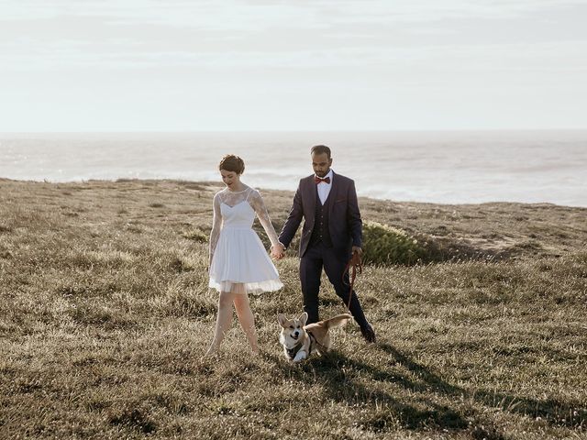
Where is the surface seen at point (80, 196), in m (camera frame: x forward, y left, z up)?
(29.52, 9.11, 1.00)

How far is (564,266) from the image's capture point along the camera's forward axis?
51.3ft

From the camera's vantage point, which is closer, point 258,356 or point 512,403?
point 512,403

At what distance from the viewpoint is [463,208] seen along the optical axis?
110ft

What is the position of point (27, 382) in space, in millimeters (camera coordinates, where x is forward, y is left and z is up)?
(7270, 2794, -1713)

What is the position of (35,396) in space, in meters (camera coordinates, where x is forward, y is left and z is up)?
(6.95, 2.60, -1.78)

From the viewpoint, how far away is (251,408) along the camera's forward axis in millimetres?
6938

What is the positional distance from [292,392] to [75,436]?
7.50 feet

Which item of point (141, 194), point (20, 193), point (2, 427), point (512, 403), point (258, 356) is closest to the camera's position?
point (2, 427)

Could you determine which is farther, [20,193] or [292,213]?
[20,193]

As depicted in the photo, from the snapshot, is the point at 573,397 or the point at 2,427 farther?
the point at 573,397

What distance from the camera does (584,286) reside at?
14.1 m

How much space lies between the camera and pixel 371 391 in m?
7.39

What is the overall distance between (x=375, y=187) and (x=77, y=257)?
64669 millimetres

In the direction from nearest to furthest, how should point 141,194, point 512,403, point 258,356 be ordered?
point 512,403, point 258,356, point 141,194

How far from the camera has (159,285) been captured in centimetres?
1287

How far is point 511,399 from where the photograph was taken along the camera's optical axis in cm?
748

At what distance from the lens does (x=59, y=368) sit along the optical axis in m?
7.75

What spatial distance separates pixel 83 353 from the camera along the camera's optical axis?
844cm

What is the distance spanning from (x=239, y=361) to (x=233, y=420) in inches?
69.4

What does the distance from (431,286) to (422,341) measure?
4.25 metres

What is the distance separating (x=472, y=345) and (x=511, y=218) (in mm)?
20752

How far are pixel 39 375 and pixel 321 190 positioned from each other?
408cm
